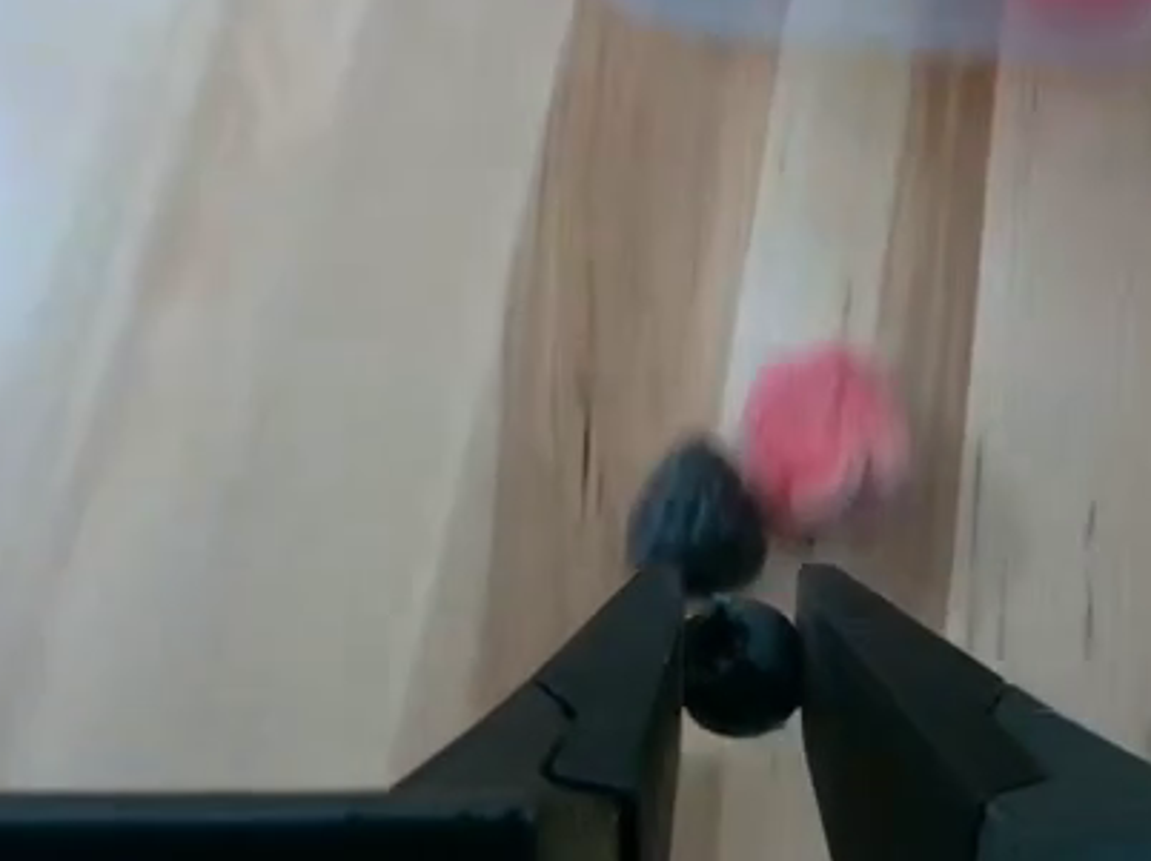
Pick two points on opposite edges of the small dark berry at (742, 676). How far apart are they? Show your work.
True span ≈ 1.4 cm
Opposite edges: (742, 599), (742, 736)
Span in the image = 736 − 599 = 137 px
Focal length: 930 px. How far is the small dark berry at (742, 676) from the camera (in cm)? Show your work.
Depth = focal length × true span ÷ span in the image = 930 × 1.4 ÷ 137 = 9.5 cm
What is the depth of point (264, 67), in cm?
18.6
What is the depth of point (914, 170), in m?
0.179
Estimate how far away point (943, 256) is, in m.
0.174
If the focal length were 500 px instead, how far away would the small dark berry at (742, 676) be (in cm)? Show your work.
Depth = focal length × true span ÷ span in the image = 500 × 1.4 ÷ 137 = 5.1 cm
